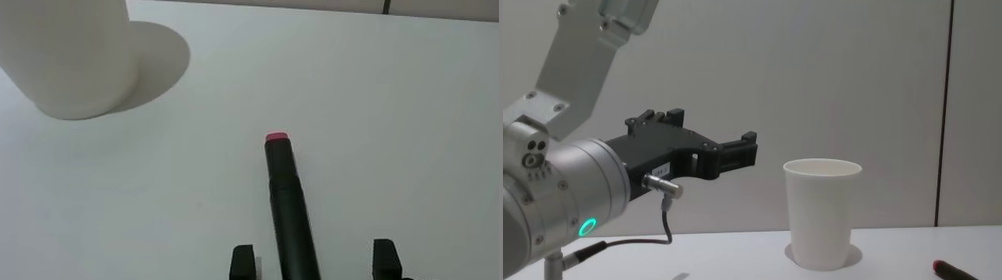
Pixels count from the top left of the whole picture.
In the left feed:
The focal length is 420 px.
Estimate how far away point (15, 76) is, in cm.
21.5
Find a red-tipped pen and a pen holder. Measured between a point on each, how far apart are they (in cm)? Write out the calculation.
Red-tipped pen: at (289, 220), depth: about 18.4 cm
Pen holder: at (48, 7), depth: about 18.0 cm
Difference in the image plane: about 14.0 cm
Depth difference = 18.4 - 18.0 = 0.4 cm
Straight-line distance = sqrt(difference in the image plane^2 + depth difference^2) = sqrt(14.0^2 + 0.4^2) = 14.0 cm
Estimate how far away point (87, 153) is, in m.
0.227
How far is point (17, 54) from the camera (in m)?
0.197
